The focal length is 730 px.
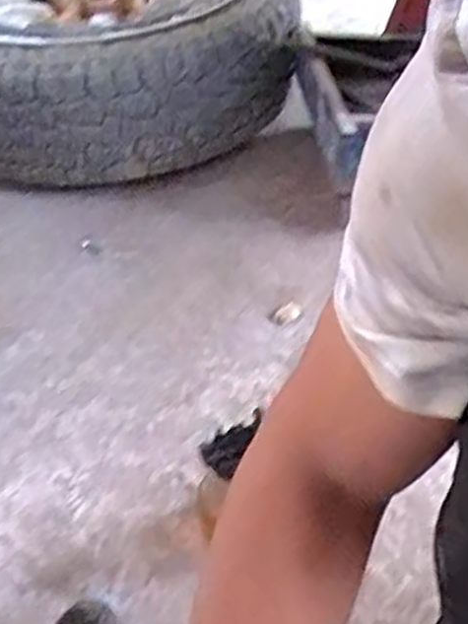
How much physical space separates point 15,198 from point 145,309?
1.200ft

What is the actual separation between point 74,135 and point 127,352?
39.1 centimetres

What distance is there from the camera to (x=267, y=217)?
3.644 ft

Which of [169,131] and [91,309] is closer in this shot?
[91,309]

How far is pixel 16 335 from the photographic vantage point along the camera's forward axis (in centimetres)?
95.8

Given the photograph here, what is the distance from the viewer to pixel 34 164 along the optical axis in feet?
3.753

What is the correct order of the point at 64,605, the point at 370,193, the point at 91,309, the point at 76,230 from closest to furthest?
the point at 370,193, the point at 64,605, the point at 91,309, the point at 76,230

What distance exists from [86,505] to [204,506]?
13.5 cm

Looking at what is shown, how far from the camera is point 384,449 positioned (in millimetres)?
356

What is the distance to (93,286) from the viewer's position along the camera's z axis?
39.96 inches

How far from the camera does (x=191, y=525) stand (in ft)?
2.388

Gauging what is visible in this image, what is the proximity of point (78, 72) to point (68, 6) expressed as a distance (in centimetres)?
41.3

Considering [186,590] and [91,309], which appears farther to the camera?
[91,309]

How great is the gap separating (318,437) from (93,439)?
50.8 cm

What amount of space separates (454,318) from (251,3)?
1.050 m

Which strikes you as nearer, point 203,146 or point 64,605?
point 64,605

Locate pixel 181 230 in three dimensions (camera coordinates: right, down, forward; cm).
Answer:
(-8.1, -12.7, 111.2)

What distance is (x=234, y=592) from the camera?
380mm

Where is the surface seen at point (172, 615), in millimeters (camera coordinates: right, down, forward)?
(-56, 272, 674)

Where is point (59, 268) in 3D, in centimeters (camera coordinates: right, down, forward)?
(-25.5, -6.4, 105.2)

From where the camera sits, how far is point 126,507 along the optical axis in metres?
0.746

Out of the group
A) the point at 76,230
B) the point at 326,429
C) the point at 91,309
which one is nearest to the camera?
the point at 326,429

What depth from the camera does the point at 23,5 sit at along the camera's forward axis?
4.320 ft
